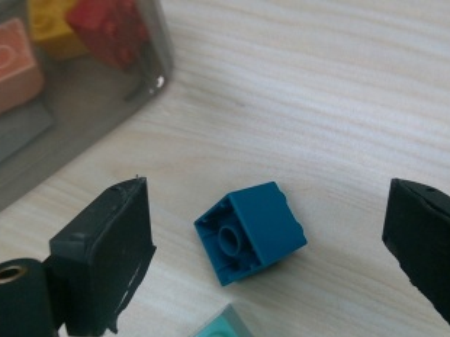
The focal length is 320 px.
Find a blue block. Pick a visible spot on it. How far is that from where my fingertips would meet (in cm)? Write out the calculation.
Where the fingertips would meet: at (263, 192), depth ≈ 11.2 cm
Blue block: at (248, 228), depth ≈ 12.3 cm
Ahead = object depth - fingertip depth = 12.3 - 11.2 = 1.1 cm
Right of the fingertips ≈ -0.5 cm
Down from the fingertips ≈ 1.5 cm
Distance = √(ahead² + right² + down²) = √(1.1² + (-0.5)² + 1.5²) = 1.9 cm
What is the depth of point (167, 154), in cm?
16.6
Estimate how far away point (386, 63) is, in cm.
16.9
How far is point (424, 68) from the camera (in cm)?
16.7
